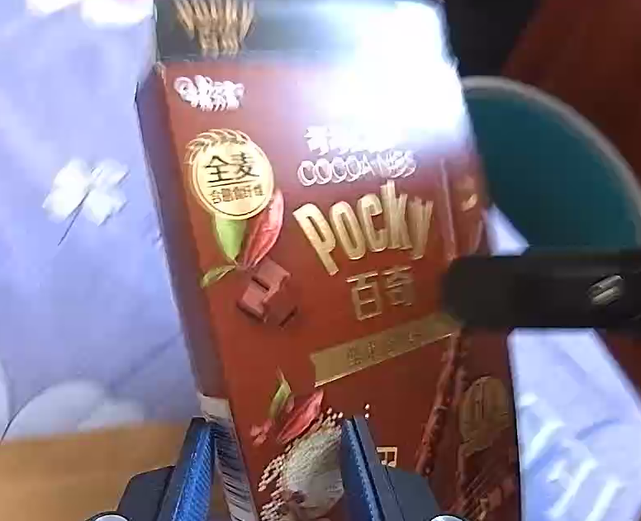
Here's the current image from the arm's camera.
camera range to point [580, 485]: 20 centimeters.
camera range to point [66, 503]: 15 centimeters.
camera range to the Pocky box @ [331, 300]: 12 centimeters.
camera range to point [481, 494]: 14 centimeters.
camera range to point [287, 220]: 11 centimeters.
